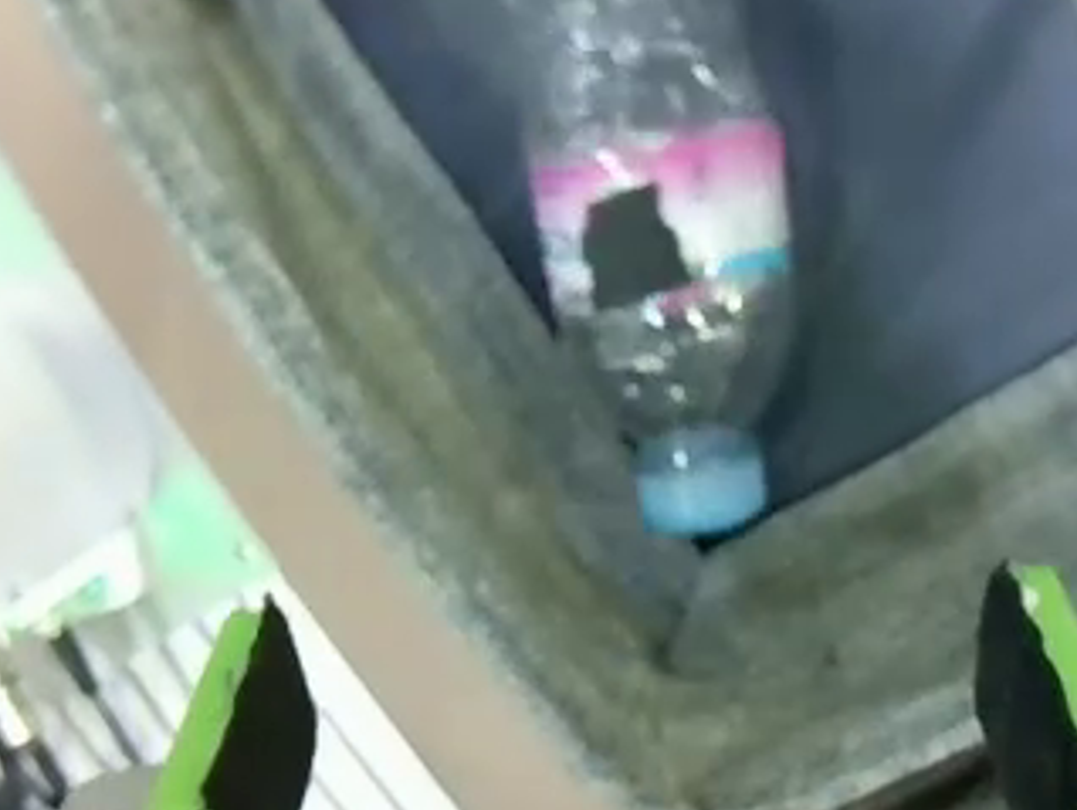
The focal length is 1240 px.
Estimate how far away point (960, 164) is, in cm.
30.2
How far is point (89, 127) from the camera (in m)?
0.36
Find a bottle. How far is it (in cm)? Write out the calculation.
Pixel: (651, 130)
Opposite edges: (534, 191), (783, 157)
Size in pixels = sqrt((783 - 534)**2 + (191 - 157)**2) = 251 px
True size ~ 5.7 cm
Depth = focal length * true size / size in pixels = 1240 * 5.7 / 251 = 28.2 cm
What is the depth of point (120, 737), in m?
0.57
